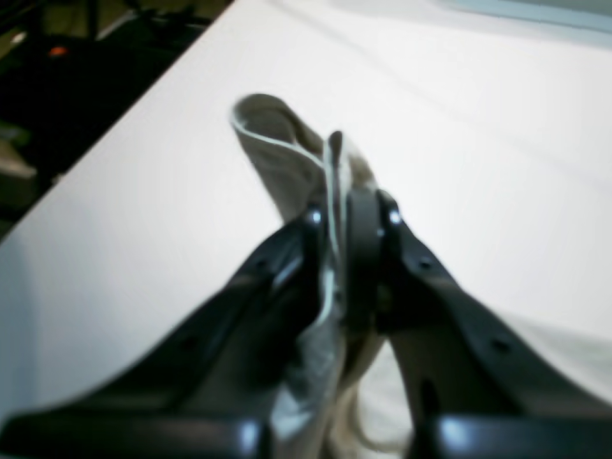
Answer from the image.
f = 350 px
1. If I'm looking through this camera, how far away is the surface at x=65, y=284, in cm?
26.5 cm
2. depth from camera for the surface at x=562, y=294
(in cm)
23.3 cm
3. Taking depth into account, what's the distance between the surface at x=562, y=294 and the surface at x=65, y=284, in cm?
35.9 cm
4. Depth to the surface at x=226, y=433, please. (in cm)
3.9 cm
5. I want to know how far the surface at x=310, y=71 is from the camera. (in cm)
43.8 cm
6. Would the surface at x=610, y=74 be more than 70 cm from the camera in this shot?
No
